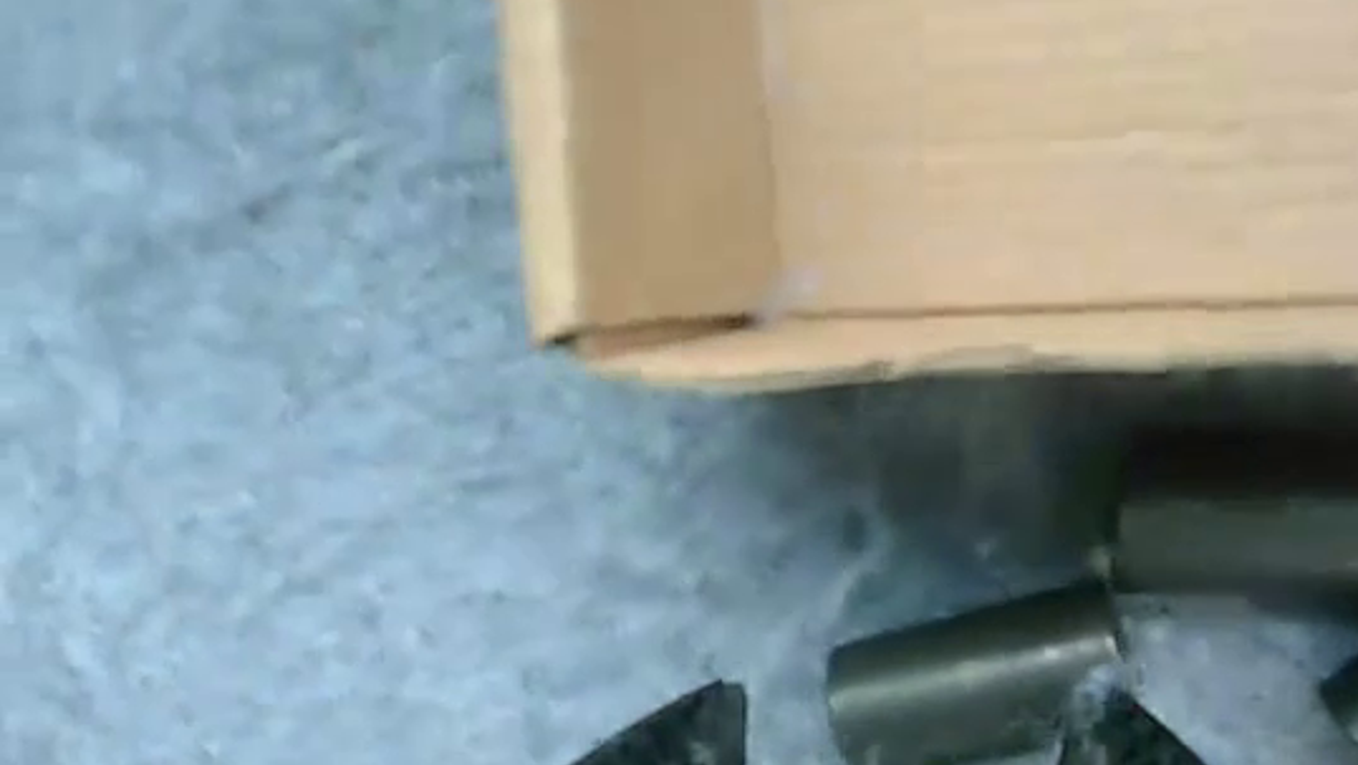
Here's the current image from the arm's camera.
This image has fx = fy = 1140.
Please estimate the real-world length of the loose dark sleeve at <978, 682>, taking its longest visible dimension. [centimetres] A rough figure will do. 3 centimeters
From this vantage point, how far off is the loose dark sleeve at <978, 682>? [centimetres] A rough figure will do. 13 centimeters
